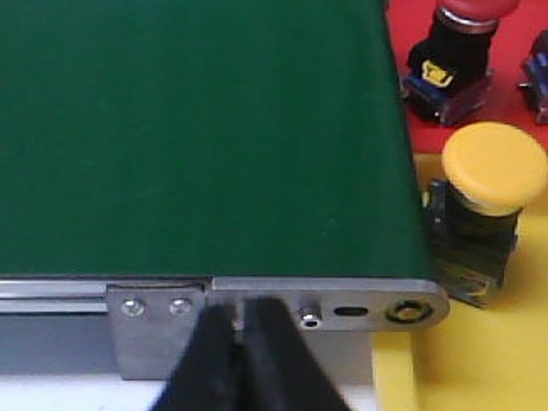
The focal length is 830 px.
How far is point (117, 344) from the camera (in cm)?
29.9
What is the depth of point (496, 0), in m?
0.352
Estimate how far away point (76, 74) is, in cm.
32.8
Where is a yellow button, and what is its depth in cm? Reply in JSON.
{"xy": [493, 160], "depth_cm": 29.7}
